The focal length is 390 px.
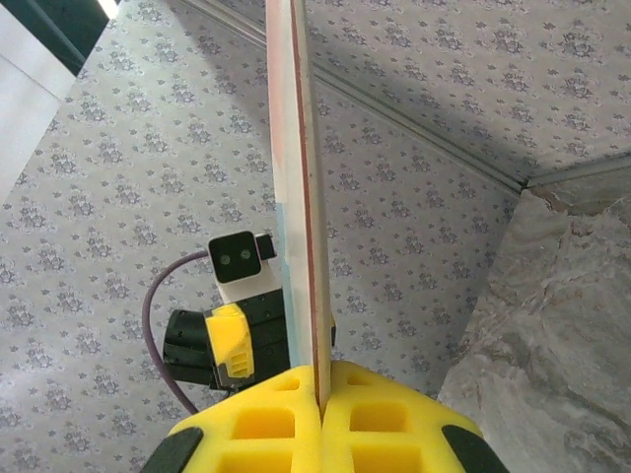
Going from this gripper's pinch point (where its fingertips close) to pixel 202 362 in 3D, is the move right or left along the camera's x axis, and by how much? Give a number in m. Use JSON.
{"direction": "left", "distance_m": 0.116}

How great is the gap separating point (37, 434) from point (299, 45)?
0.917 m

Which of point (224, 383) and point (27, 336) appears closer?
point (224, 383)

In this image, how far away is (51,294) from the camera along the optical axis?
0.722 metres

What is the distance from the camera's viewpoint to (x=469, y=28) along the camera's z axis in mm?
552

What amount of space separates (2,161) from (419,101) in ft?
8.228

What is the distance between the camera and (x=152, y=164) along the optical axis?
764mm

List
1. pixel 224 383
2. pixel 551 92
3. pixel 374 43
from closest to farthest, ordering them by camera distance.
pixel 224 383, pixel 551 92, pixel 374 43

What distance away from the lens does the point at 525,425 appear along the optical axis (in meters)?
0.579

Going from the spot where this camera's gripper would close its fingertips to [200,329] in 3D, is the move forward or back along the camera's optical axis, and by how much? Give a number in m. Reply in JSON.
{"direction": "forward", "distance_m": 0.293}

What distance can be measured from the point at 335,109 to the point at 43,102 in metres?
2.367

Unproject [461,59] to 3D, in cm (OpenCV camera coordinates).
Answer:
(23.5, -28.8, 61.9)

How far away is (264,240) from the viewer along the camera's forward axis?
346mm

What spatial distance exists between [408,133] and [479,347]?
0.478 meters

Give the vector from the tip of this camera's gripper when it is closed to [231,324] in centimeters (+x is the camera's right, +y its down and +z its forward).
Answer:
(-5.8, 2.3, 16.4)

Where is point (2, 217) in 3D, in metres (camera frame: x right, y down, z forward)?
(-0.586, -0.037, 0.710)

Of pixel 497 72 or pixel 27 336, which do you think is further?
pixel 27 336

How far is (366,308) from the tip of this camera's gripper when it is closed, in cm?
76.3

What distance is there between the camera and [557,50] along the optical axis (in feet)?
1.704

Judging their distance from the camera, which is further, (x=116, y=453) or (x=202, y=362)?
(x=116, y=453)

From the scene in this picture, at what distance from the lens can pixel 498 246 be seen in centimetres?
90.4

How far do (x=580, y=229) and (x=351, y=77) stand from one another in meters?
0.523

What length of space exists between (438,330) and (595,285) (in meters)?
0.356

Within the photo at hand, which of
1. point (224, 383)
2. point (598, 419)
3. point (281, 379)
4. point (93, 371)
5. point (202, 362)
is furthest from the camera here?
point (93, 371)

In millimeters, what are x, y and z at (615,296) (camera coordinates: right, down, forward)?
(423, 84, 540)

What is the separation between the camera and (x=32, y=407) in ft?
2.330

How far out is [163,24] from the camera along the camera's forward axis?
77.4 centimetres
